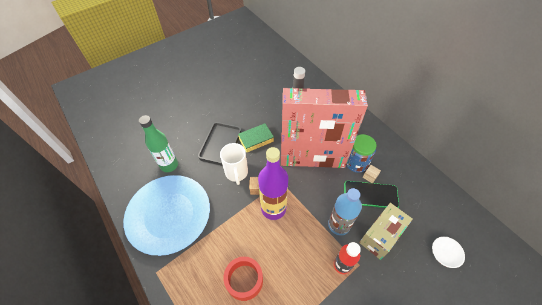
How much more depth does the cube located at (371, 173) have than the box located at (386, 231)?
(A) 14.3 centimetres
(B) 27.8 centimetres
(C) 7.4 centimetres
A
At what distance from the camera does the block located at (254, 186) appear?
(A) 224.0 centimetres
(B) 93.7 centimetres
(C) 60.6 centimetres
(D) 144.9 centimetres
B
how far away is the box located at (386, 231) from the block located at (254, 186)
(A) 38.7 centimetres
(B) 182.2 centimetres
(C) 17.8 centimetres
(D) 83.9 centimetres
A
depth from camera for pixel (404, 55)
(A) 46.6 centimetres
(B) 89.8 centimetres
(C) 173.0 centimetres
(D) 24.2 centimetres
B
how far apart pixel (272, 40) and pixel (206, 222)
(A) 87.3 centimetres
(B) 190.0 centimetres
A
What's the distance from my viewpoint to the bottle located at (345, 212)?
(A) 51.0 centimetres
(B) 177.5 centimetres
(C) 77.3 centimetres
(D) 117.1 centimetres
C
